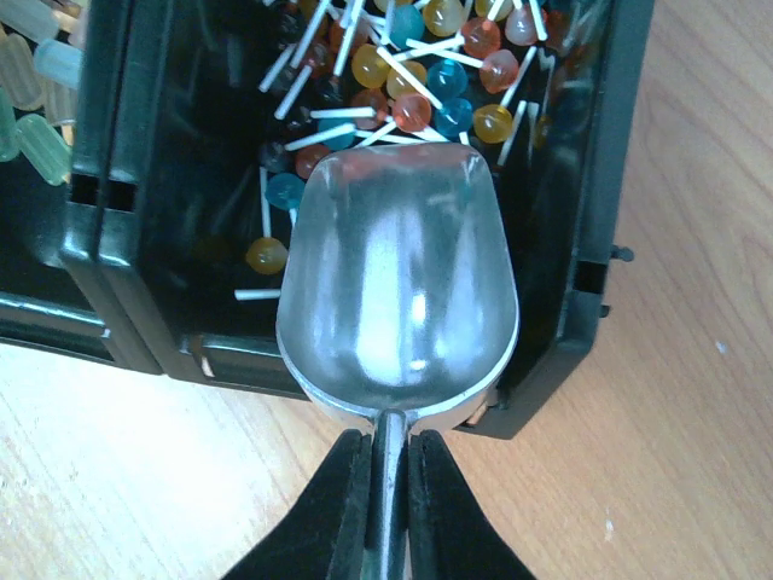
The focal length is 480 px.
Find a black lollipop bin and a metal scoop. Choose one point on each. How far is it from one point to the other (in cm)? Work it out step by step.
Black lollipop bin: at (592, 181), depth ≈ 11.1 cm
Metal scoop: at (399, 277), depth ≈ 10.5 cm
Gap in the image plane ≈ 5.1 cm
Depth gap = 11.1 - 10.5 = 0.6 cm
Total distance = √(gap in the image plane² + depth gap²) = √(5.1² + 0.6²) = 5.1 cm
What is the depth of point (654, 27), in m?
0.182
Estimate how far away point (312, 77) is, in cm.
17.6
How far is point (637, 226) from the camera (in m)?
0.185
